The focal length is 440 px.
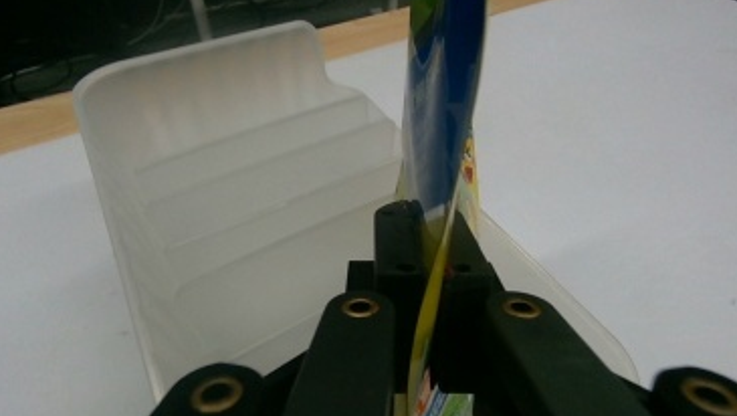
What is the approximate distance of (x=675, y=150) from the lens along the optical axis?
0.318m

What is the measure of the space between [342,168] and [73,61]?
67.46 inches

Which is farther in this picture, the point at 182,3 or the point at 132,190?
the point at 182,3

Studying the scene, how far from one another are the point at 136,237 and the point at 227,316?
0.205 ft

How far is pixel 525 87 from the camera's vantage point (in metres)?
0.367

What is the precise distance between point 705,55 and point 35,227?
0.561 metres

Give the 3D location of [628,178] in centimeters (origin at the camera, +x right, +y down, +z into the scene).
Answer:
(17.8, -2.0, 29.6)

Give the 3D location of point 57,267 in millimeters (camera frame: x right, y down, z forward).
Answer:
(-171, 33, 240)

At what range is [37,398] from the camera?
0.633 feet

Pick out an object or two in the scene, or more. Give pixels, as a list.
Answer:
- clear rack [237,215]

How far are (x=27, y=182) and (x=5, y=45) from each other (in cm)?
159.6

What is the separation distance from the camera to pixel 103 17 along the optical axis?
1.450m

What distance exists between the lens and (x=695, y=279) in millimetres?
243

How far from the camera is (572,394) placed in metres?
0.053

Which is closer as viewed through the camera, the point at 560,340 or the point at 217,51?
the point at 560,340

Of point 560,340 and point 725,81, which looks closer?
point 560,340

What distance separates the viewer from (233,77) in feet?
0.770

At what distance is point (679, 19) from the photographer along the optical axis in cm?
46.3
